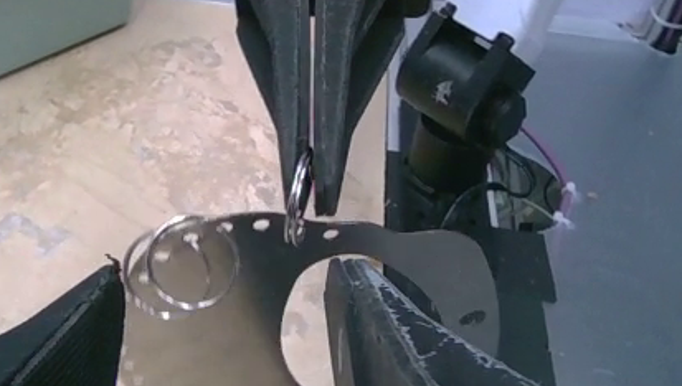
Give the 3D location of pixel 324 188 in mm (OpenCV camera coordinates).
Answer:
(-4, -1, 167)

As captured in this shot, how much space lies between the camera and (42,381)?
89mm

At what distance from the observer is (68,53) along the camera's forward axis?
2.176 feet

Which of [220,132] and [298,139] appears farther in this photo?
[220,132]

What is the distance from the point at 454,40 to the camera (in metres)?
0.491

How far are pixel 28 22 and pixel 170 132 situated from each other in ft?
0.527

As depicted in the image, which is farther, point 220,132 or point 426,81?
point 220,132

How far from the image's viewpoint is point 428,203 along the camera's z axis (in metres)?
0.570

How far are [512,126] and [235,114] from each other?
0.817 ft

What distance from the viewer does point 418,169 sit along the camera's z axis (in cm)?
56.4

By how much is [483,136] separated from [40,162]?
0.349m

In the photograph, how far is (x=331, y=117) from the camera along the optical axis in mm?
165

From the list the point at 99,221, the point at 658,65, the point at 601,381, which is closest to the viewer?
the point at 601,381

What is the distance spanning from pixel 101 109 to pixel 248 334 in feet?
1.614

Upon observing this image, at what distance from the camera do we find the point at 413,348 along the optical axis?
0.105 metres

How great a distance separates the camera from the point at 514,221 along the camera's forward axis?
1.894 feet

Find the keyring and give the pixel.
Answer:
[223, 332]

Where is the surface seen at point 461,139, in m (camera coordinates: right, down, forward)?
(0.085, -0.039, 0.517)
